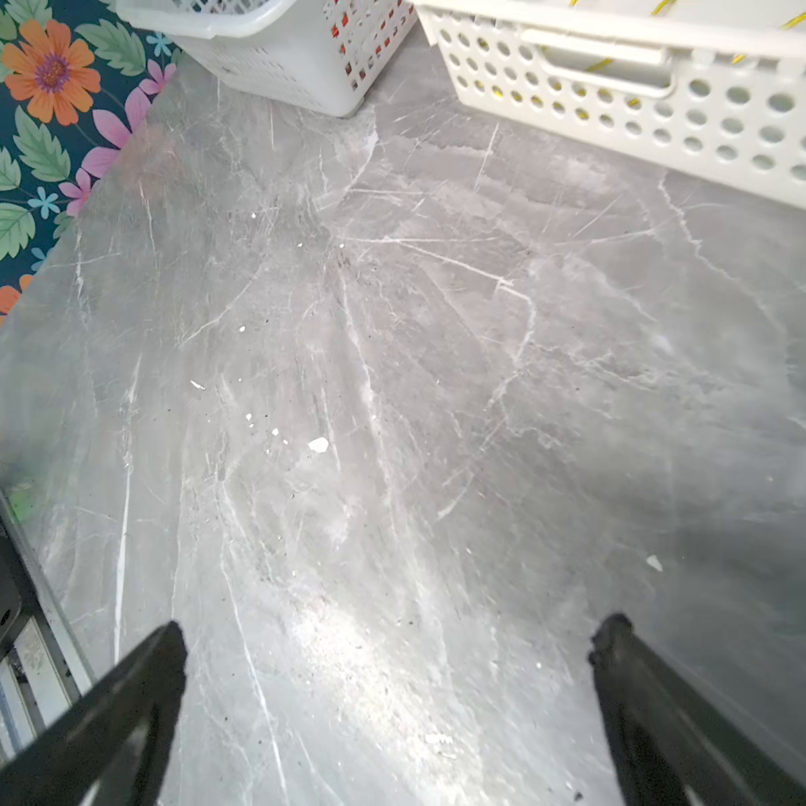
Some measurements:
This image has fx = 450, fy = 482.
**Please find the distance between the white basket seen at 797,115 and the gripper's fingertips. Roughly is fine. Reply in plain English.**
Straight-line range from the fingertips to the white basket seen at 797,115: 227 mm.

